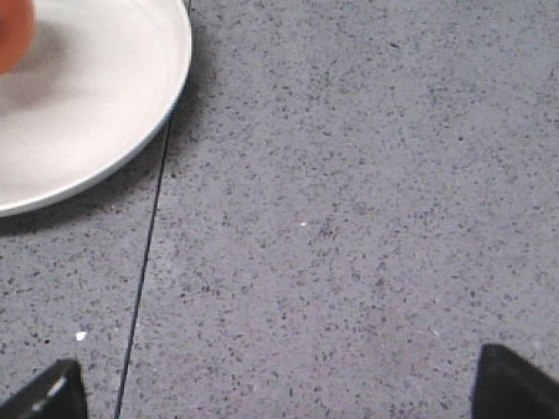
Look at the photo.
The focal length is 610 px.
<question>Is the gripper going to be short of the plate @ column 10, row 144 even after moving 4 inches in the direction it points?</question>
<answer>yep</answer>
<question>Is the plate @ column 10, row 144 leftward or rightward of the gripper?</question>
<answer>left</answer>
